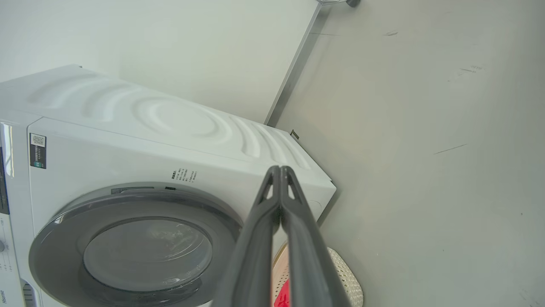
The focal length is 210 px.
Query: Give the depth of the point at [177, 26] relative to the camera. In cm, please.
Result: 64 cm
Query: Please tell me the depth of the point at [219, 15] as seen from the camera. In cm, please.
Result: 66 cm
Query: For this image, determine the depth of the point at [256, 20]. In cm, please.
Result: 69 cm
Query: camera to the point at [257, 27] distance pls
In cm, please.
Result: 70 cm
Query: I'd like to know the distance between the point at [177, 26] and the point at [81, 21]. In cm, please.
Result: 26 cm
